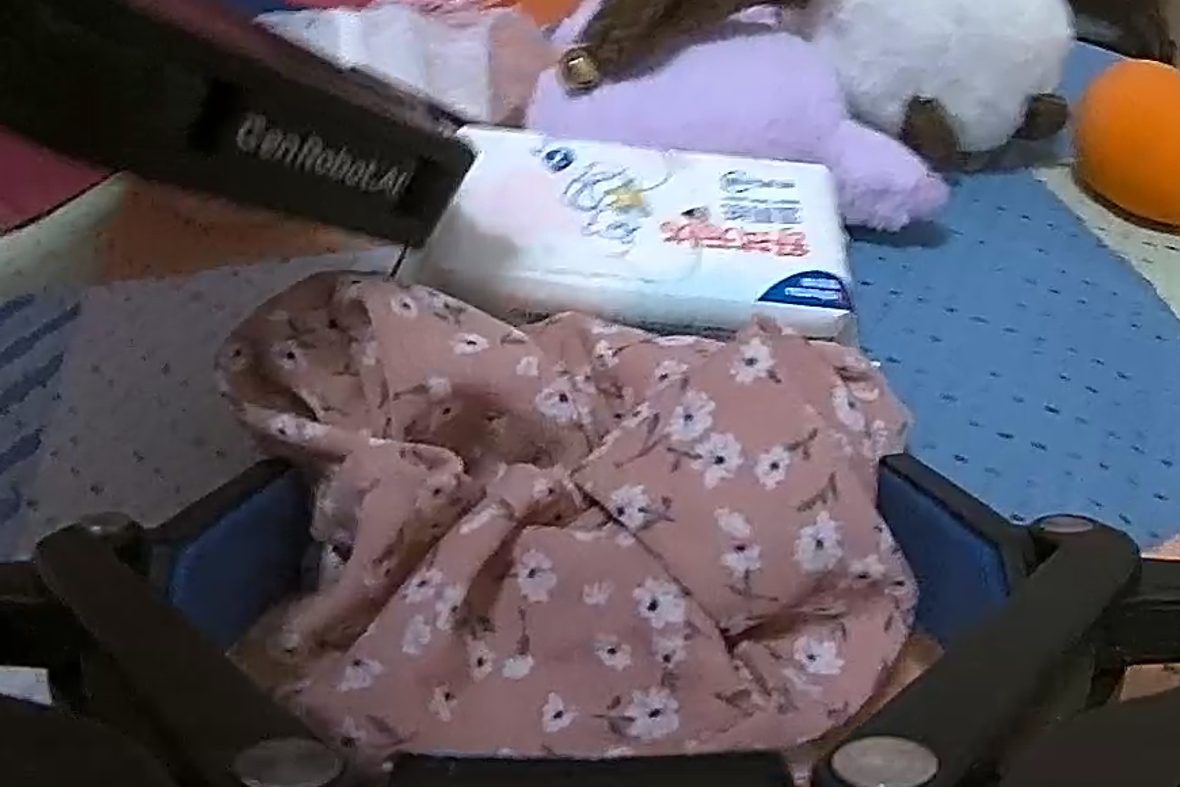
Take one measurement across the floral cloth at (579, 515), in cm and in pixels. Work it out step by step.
Physical span: about 6.8 cm
Edges: (311, 514), (885, 518)
Apparent span = sqrt((885 - 311)^2 + (518 - 514)^2) = 574 px
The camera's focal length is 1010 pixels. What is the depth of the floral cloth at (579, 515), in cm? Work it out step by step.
Distance from the camera = focal length * physical span / apparent span = 1010 * 6.8 / 574 = 12.0 cm
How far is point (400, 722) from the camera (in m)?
0.098
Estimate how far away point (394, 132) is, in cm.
13.9
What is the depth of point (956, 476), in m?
0.169
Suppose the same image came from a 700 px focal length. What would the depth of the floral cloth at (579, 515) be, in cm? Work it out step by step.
Distance from the camera = focal length * physical span / apparent span = 700 * 6.8 / 574 = 8.3 cm
